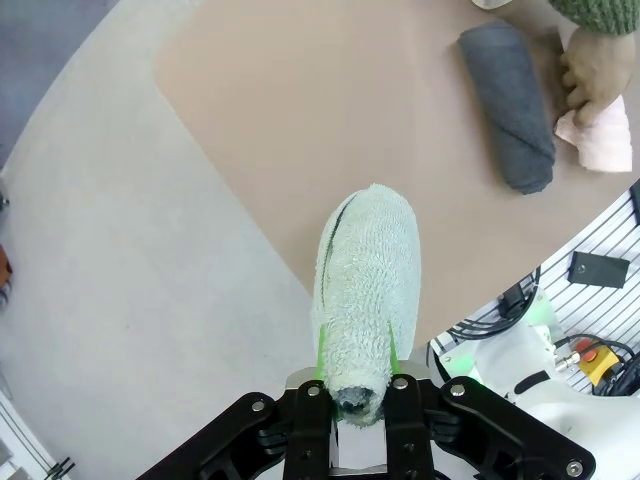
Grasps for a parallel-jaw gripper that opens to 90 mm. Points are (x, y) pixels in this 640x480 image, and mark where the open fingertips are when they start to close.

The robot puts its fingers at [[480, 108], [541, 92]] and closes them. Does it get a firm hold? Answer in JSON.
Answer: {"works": true}

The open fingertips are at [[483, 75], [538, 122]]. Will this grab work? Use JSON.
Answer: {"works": false, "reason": "too_narrow"}

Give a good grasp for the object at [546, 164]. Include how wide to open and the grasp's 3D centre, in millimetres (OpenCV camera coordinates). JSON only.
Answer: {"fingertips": [[481, 114], [543, 100]], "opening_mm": 90, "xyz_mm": [235, -164, 371]}

